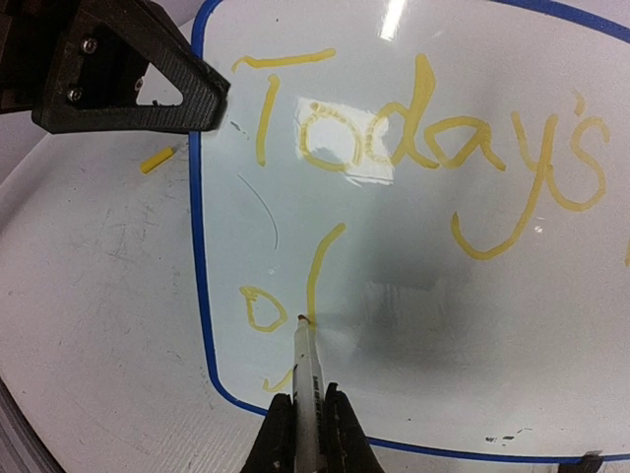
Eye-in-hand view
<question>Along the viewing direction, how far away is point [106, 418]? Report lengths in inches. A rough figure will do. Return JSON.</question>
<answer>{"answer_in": 8}</answer>
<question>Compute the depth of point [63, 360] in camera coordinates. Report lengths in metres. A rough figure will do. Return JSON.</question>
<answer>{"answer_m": 0.23}</answer>
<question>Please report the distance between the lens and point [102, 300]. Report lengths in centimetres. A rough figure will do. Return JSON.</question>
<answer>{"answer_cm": 26}</answer>
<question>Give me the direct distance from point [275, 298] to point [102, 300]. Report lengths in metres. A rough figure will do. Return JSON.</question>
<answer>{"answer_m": 0.21}</answer>
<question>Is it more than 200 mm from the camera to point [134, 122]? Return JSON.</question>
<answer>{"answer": false}</answer>
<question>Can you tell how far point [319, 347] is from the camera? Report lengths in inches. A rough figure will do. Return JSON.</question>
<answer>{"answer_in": 6}</answer>
